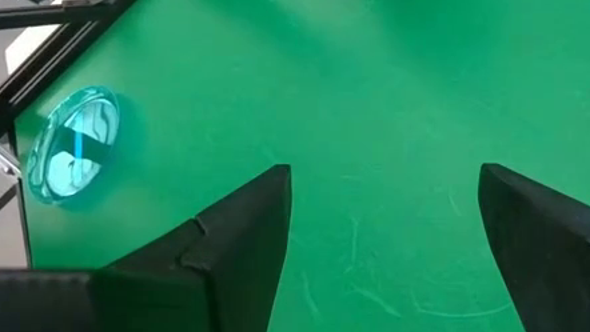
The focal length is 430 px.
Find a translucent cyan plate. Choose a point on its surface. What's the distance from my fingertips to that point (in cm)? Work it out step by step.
Where the fingertips would meet: at (384, 180), depth: about 10.9 cm
Translucent cyan plate: at (75, 142), depth: about 54.4 cm
Forward = object depth - fingertip depth = 54.4 - 10.9 = 43.5 cm
Right of the fingertips: about -35.0 cm
Down from the fingertips: about 2.6 cm
Distance = sqrt(forward^2 + right^2 + down^2) = sqrt(43.5^2 + (-35.0)^2 + 2.6^2) = 55.9 cm
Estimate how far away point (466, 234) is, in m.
0.312
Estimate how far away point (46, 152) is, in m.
0.553
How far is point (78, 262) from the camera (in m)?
0.466
